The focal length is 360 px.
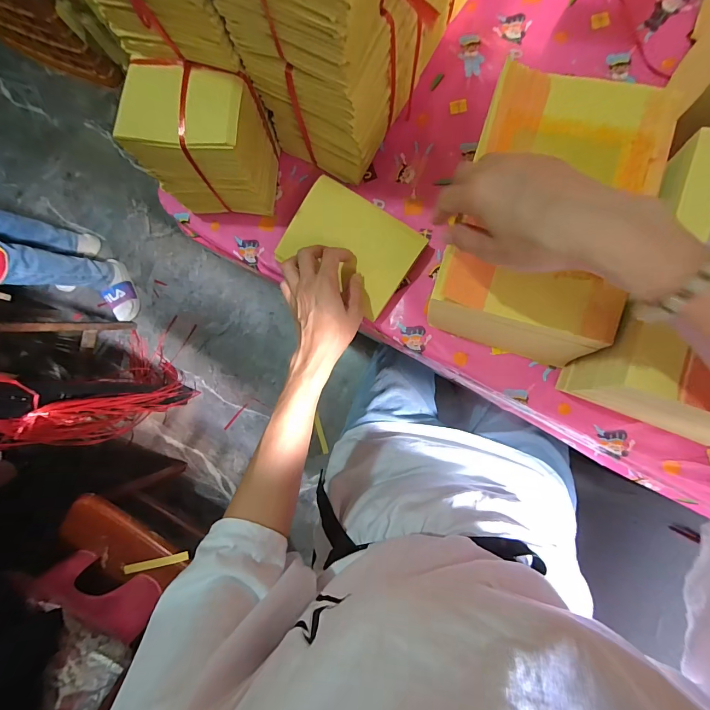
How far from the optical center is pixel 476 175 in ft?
0.782

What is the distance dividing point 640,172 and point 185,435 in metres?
1.336

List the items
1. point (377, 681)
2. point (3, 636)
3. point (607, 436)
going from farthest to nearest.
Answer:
1. point (3, 636)
2. point (607, 436)
3. point (377, 681)

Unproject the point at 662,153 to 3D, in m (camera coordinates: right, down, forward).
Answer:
(0.268, -0.175, 0.310)

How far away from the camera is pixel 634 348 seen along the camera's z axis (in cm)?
28.5

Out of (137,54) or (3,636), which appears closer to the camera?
(137,54)

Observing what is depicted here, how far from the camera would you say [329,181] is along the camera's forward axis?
439 mm

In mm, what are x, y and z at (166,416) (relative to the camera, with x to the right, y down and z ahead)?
(-669, 218, 1259)

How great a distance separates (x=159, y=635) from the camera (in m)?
0.273

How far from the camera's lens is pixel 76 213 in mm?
1351

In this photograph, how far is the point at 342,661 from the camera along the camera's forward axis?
0.204 metres

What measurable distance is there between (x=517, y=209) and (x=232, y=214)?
0.383 m

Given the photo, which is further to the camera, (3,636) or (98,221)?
(98,221)

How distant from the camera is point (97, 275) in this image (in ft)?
3.924

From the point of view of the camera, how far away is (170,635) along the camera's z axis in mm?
265

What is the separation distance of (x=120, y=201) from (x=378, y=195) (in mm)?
1317

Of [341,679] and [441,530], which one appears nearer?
[341,679]

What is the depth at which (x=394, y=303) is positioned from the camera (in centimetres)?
44.5

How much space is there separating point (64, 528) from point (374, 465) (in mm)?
803

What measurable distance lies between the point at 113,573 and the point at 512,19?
4.069 ft

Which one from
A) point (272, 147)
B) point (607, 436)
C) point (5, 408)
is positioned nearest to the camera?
point (607, 436)

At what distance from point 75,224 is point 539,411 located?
1665mm

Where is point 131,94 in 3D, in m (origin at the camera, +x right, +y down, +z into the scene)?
(-0.217, -0.251, 0.344)
